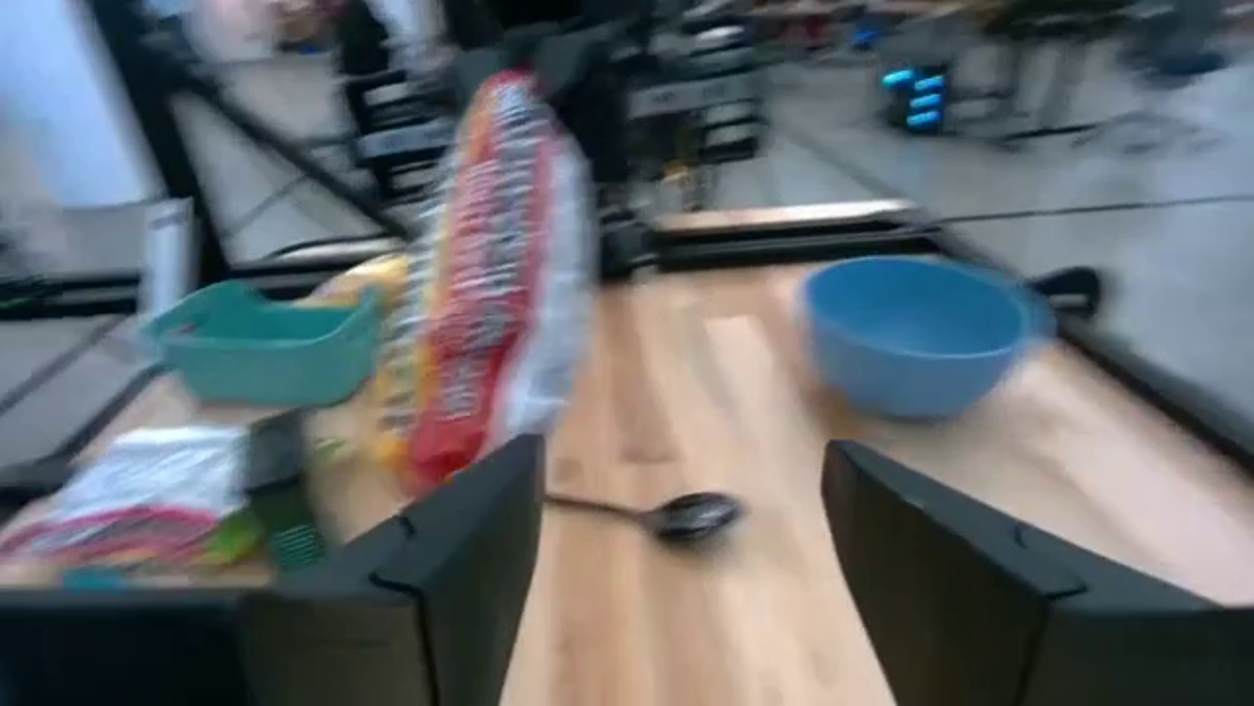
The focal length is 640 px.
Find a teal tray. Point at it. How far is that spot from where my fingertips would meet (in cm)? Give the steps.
Where the fingertips would meet: at (689, 466), depth ≈ 10.9 cm
Teal tray: at (263, 353), depth ≈ 43.7 cm
Ahead = object depth - fingertip depth = 43.7 - 10.9 = 32.8 cm
Right of the fingertips ≈ -26.1 cm
Down from the fingertips ≈ -2.1 cm
Distance = √(ahead² + right² + down²) = √(32.8² + (-26.1)² + (-2.1)²) = 42.0 cm
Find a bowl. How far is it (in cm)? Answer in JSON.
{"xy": [925, 324], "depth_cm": 47.9}
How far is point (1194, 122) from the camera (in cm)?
443.7
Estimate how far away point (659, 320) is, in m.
0.572
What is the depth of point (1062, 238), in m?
2.965
